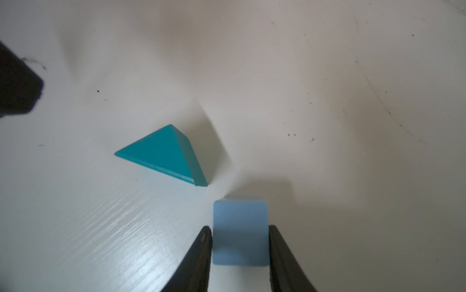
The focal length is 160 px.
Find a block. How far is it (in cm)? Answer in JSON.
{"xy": [164, 152], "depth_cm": 9.8}
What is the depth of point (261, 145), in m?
0.13
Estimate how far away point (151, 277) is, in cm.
10.9
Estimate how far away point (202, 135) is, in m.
0.13
